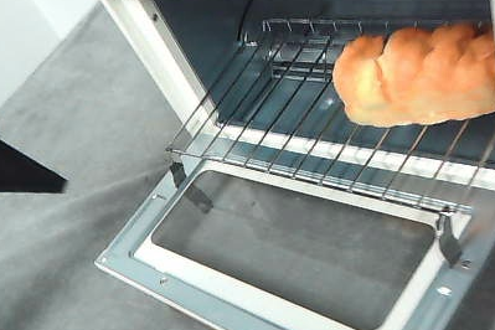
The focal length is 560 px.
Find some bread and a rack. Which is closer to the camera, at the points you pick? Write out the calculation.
Bread: at (427, 76), depth ≈ 33.0 cm
Rack: at (271, 115), depth ≈ 51.1 cm
Compare the depths: 33.0 < 51.1
Closer: bread
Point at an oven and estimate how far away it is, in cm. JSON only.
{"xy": [323, 237], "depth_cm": 45.5}
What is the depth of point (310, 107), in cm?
46.9
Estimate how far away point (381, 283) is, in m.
0.409
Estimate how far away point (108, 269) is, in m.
0.525
